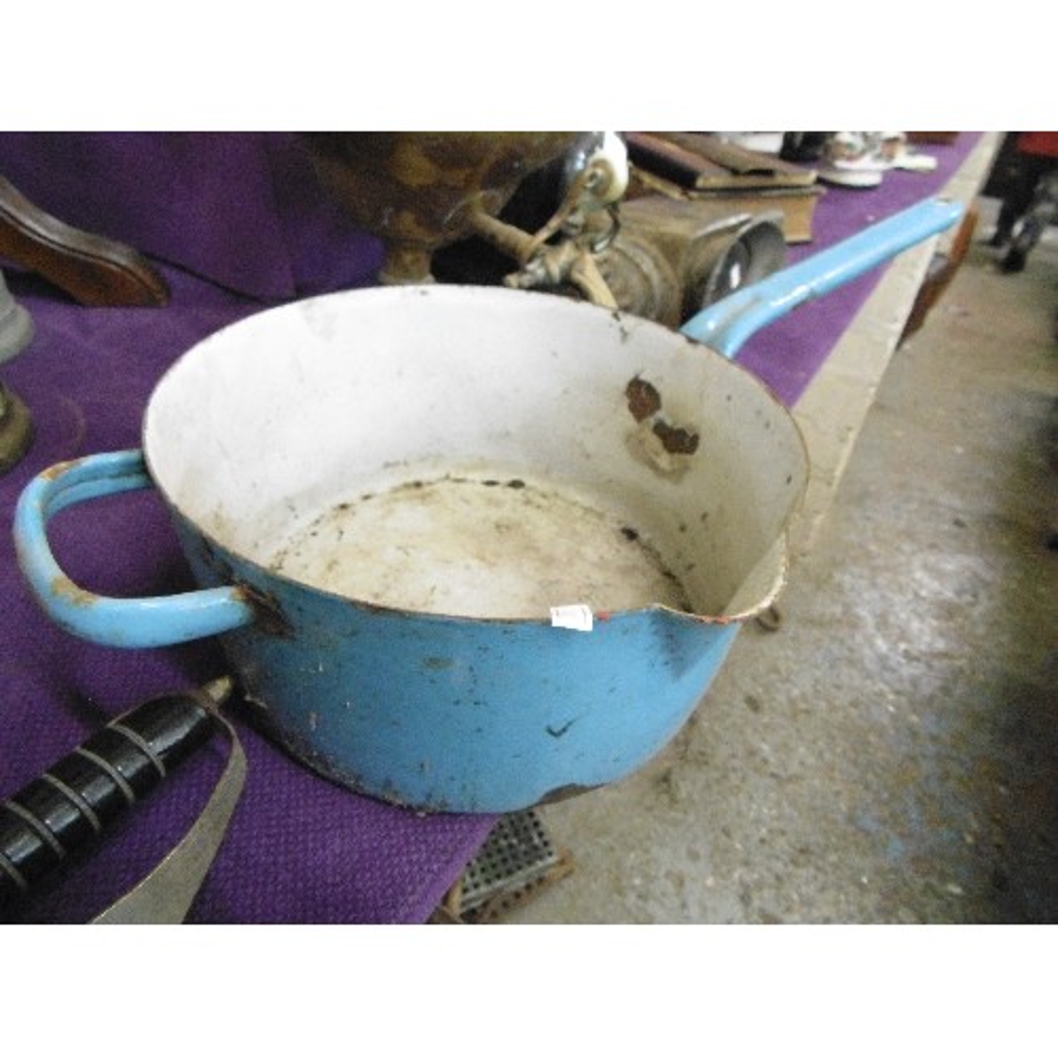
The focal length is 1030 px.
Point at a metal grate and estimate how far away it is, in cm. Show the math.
Location: (506, 868)
Edges: (453, 915), (546, 834)
Apparent size = √((546 - 453)² + (915 - 834)²) = 123 px
Physical size ≈ 7.0 cm
Depth = focal length × physical size / apparent size = 1030 × 7.0 / 123 = 58.6 cm
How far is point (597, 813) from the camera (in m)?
0.649
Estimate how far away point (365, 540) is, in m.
0.456
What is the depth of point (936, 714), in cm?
73.2
